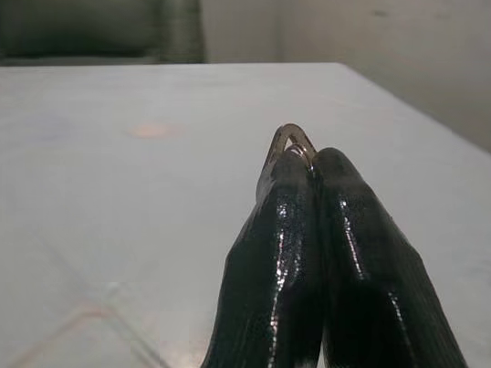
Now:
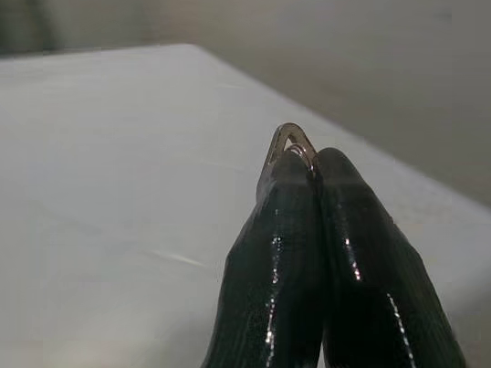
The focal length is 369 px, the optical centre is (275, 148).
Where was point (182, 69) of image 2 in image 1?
[330, 88]
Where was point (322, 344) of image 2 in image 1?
on the gripper
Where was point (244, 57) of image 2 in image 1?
[393, 80]
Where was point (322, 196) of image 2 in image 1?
on the gripper
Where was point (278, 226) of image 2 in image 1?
on the gripper
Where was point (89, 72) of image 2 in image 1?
[240, 81]
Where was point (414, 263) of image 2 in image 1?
on the gripper
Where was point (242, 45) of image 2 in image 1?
[393, 67]
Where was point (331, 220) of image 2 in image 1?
on the gripper
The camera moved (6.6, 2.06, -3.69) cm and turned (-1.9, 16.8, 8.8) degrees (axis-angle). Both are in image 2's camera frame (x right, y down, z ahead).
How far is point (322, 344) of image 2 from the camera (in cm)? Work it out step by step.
Match in image 1: it moves with the camera, so can't triangulate
Depth by eye ≈ 6.4 cm
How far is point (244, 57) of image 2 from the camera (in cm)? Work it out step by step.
Match in image 1: (393, 80)
Lens distortion: small
With the camera's turn undone = (393, 80) rotated by (1.9, -16.8, -8.8) degrees = (270, 62)
Parallax in x = 270 − 244 = 26 px
Pixels from centre = 270 − 275 = -5 px
Depth = (focal length × move right − pixels from centre × move ahead) / parallax = (369 × 6.6 − (-5) × (-3.69)) / 26 = (2435.4 − 18.45) / 26 = 2416.95 / 26 = 93.0 cm
